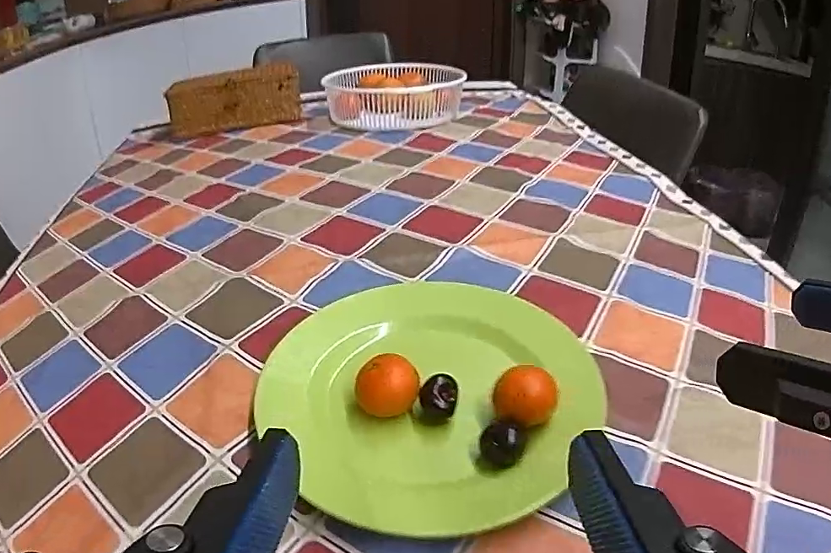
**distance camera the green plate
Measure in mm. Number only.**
282

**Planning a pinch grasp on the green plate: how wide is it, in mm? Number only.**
216

